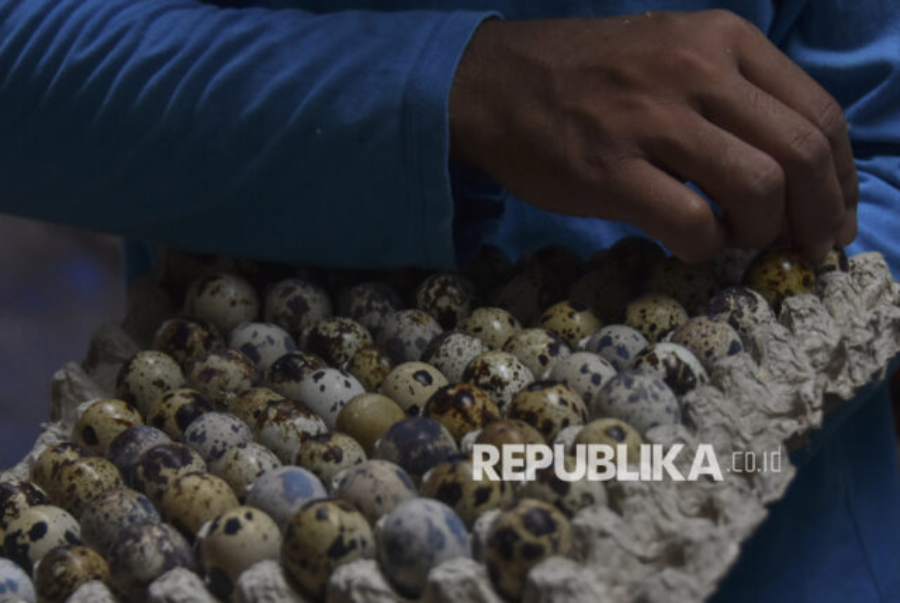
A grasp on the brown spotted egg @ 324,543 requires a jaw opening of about 27 millimeters.
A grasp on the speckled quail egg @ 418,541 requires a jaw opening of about 27 millimeters.
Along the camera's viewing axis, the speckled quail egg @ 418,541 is 500 millimeters out.
